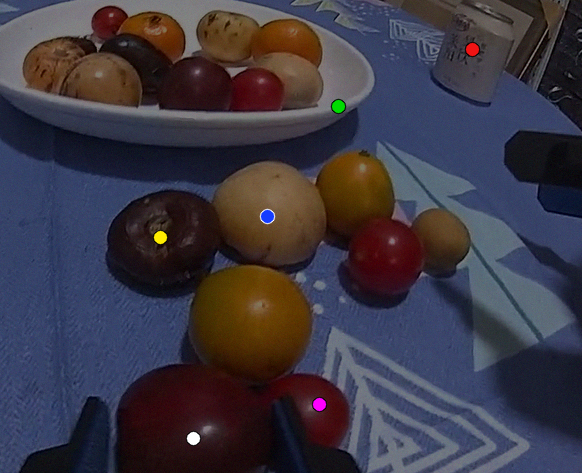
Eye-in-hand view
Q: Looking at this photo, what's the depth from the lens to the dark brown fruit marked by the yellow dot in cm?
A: 16.7 cm
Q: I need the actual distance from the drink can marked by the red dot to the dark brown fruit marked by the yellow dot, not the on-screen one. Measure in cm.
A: 36.1 cm
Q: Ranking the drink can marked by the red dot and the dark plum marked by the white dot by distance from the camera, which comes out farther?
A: the drink can
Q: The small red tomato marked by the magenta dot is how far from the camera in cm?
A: 12.4 cm
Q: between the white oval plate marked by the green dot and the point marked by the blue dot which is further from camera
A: the white oval plate marked by the green dot
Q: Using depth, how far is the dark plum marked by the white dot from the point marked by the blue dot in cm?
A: 9.8 cm
